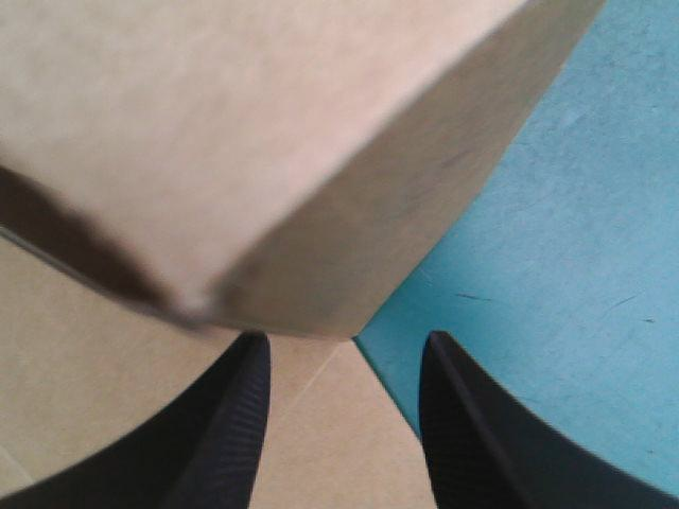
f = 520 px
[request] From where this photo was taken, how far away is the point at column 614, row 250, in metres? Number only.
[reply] 0.239
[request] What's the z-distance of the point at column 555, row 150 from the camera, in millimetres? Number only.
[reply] 245
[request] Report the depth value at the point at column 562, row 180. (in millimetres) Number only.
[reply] 244
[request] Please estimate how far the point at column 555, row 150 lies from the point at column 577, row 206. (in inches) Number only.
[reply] 1.1
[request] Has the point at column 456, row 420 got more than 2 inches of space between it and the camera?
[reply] Yep.
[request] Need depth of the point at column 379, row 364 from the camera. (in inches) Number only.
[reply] 10.0
